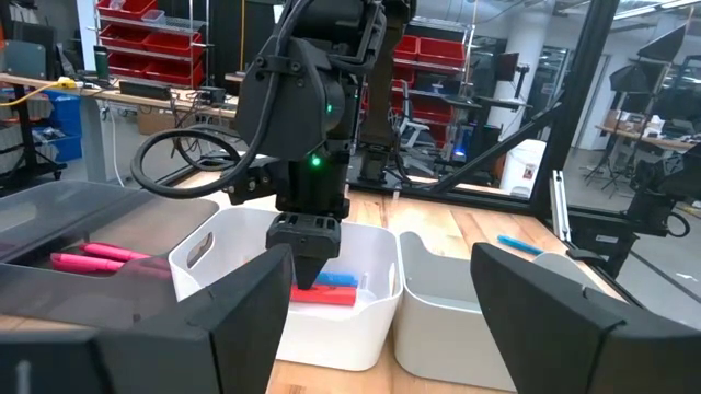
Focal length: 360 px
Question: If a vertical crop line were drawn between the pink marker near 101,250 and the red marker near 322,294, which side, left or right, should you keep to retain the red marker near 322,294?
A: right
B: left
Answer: A: right

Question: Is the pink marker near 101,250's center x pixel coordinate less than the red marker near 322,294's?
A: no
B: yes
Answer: B: yes

